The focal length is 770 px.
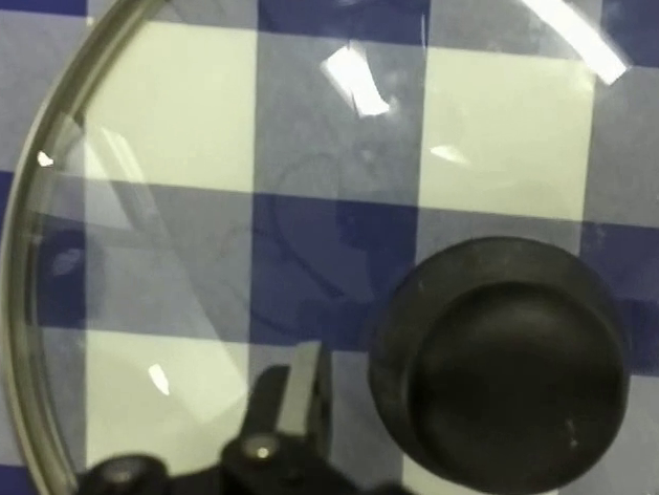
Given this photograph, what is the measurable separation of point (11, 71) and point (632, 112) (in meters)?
0.162

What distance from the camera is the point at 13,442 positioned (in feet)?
0.723

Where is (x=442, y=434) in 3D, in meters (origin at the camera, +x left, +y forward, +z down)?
(-0.023, 0.156, 0.039)

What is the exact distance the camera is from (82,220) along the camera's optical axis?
0.692ft

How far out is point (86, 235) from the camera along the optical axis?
21.1 centimetres

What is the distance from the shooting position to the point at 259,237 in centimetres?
20.8

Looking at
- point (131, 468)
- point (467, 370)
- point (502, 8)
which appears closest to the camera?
point (131, 468)

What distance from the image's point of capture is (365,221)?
0.675 feet

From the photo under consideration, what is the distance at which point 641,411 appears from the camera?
20.6 cm

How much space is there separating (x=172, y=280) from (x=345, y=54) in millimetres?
76

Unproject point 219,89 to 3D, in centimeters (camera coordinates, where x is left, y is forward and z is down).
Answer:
(2.8, 20.5, -4.1)

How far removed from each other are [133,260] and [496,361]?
4.17 inches

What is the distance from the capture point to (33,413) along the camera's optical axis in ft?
0.705

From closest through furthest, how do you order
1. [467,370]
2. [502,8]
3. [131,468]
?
1. [131,468]
2. [467,370]
3. [502,8]

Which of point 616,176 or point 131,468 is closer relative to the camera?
point 131,468

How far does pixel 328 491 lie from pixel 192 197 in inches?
4.69

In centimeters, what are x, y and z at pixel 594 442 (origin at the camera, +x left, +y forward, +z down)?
(-5.4, 15.2, 4.0)

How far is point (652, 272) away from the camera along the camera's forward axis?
0.661 ft

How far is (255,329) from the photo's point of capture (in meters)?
0.211

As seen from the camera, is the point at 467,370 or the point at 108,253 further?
the point at 108,253

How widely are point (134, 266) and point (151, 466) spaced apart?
106mm

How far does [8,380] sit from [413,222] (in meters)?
0.116

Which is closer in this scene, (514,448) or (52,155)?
(514,448)
